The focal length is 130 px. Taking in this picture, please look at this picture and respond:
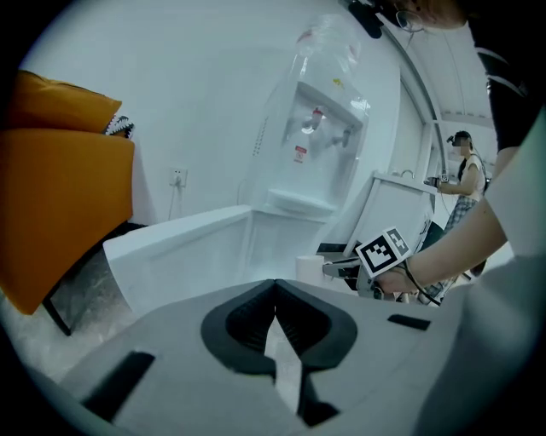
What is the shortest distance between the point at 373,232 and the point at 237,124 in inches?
47.84

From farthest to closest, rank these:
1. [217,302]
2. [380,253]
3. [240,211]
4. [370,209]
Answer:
[370,209] > [240,211] > [380,253] > [217,302]

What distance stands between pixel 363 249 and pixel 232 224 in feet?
0.877

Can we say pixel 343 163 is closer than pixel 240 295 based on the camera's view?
No

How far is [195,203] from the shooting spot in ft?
1.919

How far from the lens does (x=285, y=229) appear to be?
420 millimetres

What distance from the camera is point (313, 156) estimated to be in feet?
1.093

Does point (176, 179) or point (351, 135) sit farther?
point (176, 179)

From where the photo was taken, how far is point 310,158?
33.4 cm

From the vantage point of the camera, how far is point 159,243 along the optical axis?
115 millimetres

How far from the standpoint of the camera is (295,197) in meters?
0.315

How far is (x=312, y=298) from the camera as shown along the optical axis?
0.242 feet

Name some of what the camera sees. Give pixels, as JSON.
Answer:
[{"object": "orange cushion", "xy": [59, 195]}]

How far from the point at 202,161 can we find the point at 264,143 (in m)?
0.398

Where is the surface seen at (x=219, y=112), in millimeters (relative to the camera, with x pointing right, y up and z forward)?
(-247, 481, 465)

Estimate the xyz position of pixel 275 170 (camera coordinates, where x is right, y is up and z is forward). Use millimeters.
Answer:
(3, 117, 308)

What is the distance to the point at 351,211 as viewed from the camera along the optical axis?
96.6 cm

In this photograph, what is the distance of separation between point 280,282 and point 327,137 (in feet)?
1.281
